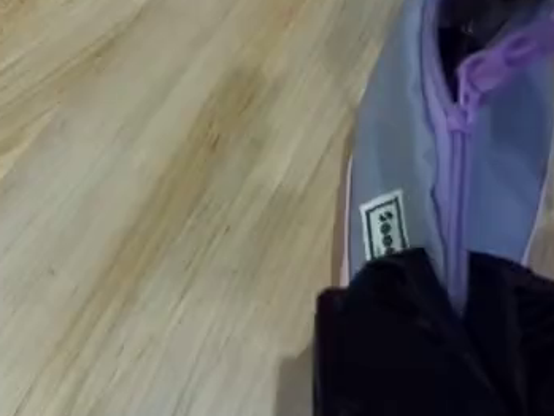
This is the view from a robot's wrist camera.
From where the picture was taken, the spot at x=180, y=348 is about 25.7 centimetres away.
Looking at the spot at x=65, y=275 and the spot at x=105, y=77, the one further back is the spot at x=105, y=77.
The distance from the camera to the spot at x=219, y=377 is 25.2 centimetres.
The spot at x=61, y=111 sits 31.2 centimetres from the camera.
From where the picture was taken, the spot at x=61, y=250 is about 27.7 centimetres away.
